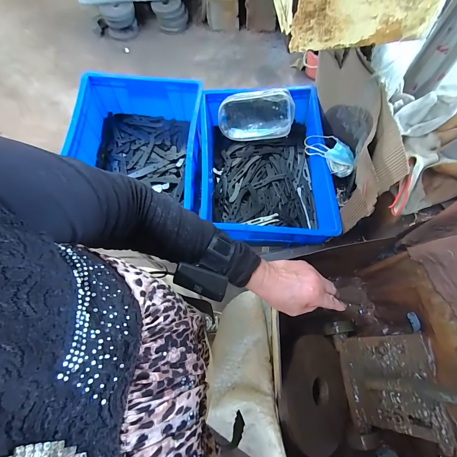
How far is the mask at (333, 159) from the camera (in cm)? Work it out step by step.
Endpoints: (308, 136), (352, 172)
Physical size ≈ 13.2 cm
Apparent size = √((352 - 308)² + (172 - 136)²) = 57 px
Focal length ≈ 260 px
Distance from the camera = focal length · physical size / apparent size = 260 · 13.2 / 57 = 60.2 cm
